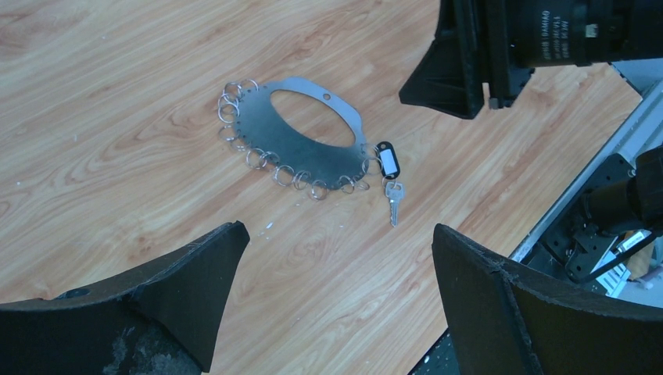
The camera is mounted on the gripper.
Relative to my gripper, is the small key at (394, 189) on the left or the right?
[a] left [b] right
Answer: b
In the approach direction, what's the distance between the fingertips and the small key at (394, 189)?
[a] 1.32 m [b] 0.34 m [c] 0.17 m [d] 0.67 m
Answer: c
